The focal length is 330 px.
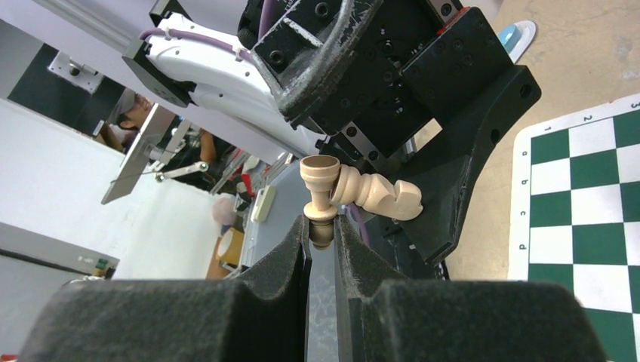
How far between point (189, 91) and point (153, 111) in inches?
28.26

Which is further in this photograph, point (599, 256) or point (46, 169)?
point (46, 169)

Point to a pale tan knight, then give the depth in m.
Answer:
(377, 193), 0.136 m

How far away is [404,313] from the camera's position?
32mm

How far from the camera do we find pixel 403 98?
18.7 centimetres

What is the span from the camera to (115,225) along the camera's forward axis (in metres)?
2.483

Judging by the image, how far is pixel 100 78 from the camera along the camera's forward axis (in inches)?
38.69

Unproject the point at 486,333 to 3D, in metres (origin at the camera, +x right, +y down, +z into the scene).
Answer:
(0.015, 0.014, 0.031)

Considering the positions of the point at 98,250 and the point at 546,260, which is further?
the point at 98,250

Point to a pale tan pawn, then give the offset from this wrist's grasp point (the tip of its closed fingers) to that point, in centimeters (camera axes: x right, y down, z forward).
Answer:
[320,192], offset (-0.1, -1.3, -1.5)

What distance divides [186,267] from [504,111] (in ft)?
9.731

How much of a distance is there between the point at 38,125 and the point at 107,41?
2.493 metres

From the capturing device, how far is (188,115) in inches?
39.44

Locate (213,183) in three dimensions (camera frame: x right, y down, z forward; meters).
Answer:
(-0.575, -0.014, 1.667)

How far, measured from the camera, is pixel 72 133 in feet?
8.452

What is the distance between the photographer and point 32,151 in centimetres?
231.9

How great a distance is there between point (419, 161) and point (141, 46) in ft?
1.140

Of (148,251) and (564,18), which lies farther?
(148,251)

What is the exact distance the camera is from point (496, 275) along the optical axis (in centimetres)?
34.0
